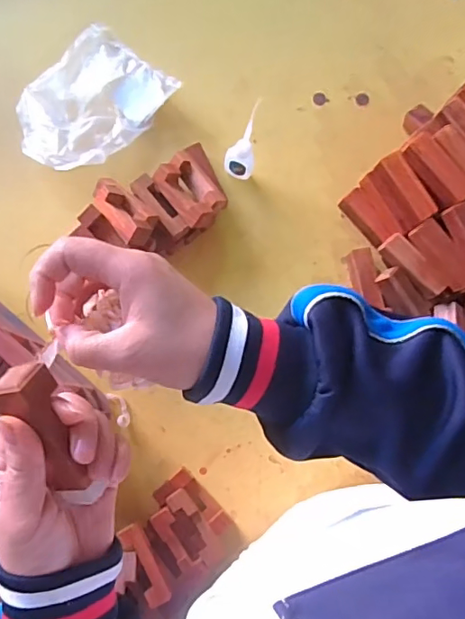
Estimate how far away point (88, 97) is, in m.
0.578
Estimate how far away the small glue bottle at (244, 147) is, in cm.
55.6
